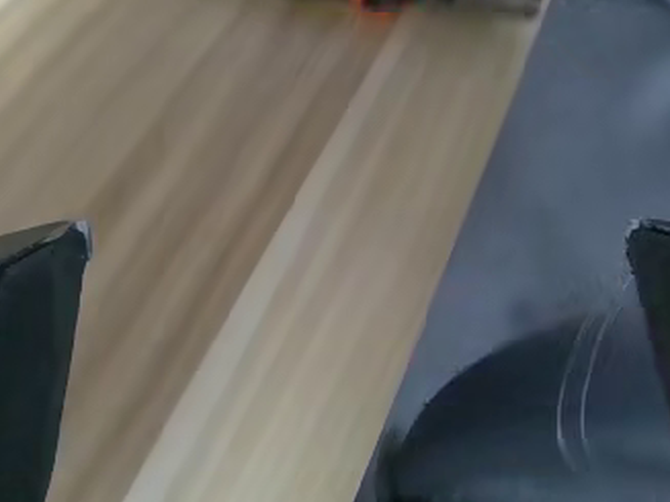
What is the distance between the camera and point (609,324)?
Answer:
Roughly 38.9 centimeters.
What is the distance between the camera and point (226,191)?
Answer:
Roughly 25.9 centimeters.
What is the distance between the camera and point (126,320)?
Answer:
Roughly 23.0 centimeters.
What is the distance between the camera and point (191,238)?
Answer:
Roughly 24.8 centimeters.
